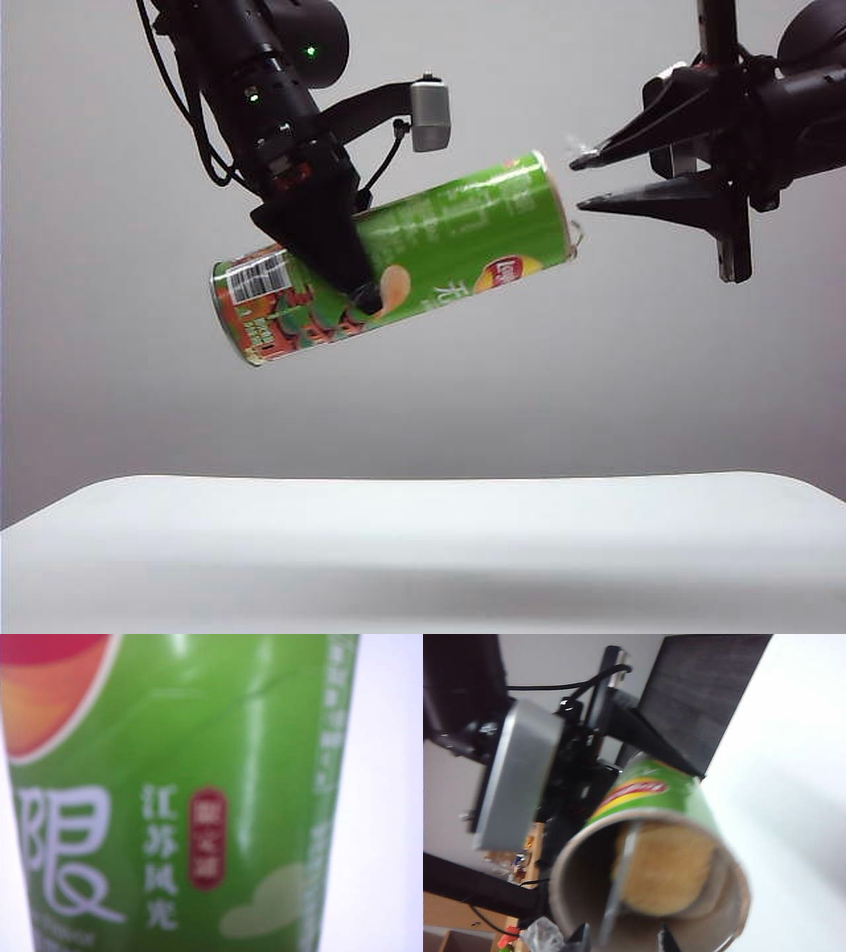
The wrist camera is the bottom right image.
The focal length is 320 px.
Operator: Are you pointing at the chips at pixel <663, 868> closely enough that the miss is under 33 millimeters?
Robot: Yes.
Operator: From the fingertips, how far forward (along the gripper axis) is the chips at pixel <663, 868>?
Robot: 34 millimeters from the fingertips.
